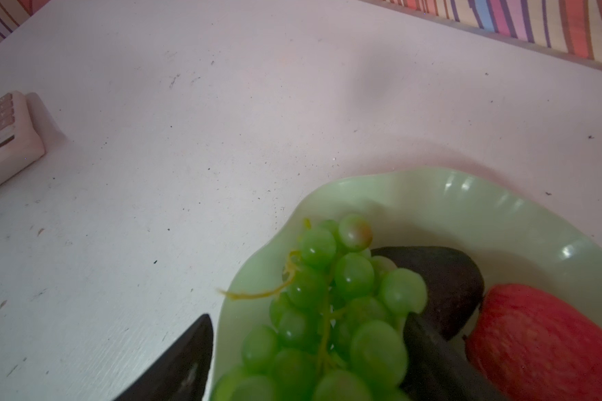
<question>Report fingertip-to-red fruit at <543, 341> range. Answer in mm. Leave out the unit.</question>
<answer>106</answer>
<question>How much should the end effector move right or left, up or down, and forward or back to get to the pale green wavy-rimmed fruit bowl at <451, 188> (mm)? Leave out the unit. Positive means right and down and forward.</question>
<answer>[91, -27, 65]</answer>
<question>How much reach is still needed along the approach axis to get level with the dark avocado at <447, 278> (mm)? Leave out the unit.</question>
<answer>36</answer>
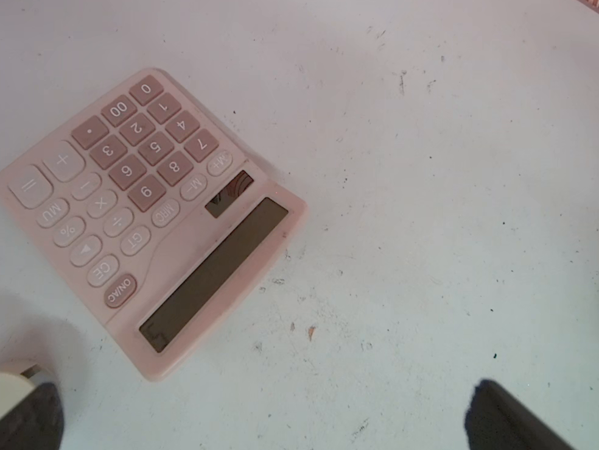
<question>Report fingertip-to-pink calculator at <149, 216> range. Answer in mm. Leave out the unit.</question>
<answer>154</answer>
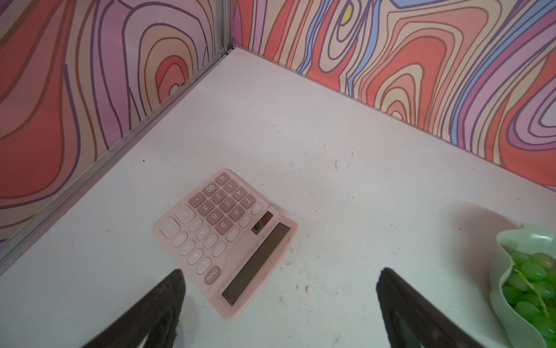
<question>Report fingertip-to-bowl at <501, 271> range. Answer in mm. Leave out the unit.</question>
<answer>344</answer>
